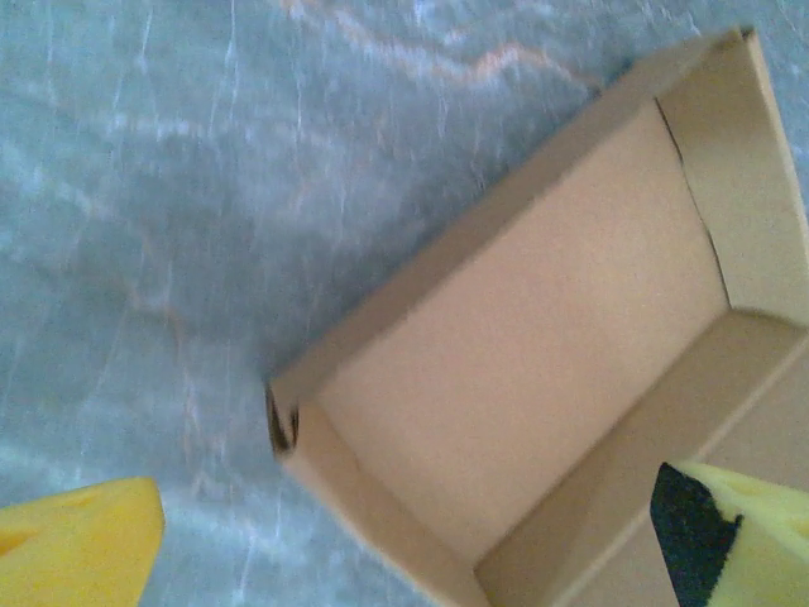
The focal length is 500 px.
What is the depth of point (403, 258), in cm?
18.3
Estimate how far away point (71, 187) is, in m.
0.139
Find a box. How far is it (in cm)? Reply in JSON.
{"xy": [602, 325], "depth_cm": 22.9}
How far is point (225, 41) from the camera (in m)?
0.145
